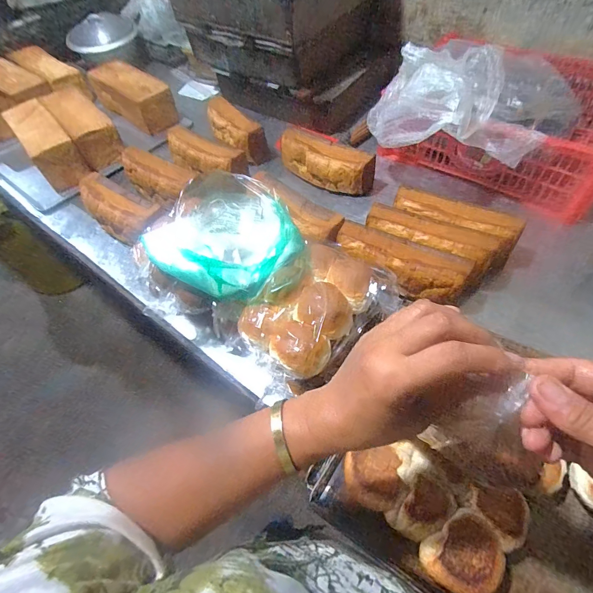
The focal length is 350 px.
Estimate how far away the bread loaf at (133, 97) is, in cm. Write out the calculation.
Opposite edges: (91, 69), (178, 122)
Real size ≈ 28.5 cm
Size in pixels = sqrt((178 - 91)^2 + (122 - 69)^2) = 102 px
Depth = focal length * real size / size in pixels = 350 * 28.5 / 102 = 97.8 cm
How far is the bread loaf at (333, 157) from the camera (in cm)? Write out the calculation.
Opposite edges: (279, 146), (374, 181)
Real size ≈ 21.8 cm
Size in pixels = sqrt((374 - 279)^2 + (181 - 146)^2) = 101 px
Depth = focal length * real size / size in pixels = 350 * 21.8 / 101 = 75.5 cm
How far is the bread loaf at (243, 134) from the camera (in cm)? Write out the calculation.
Opposite edges: (207, 108), (271, 155)
Real size ≈ 19.3 cm
Size in pixels = sqrt((271 - 207)^2 + (155 - 108)^2) = 79 px
Depth = focal length * real size / size in pixels = 350 * 19.3 / 79 = 85.5 cm
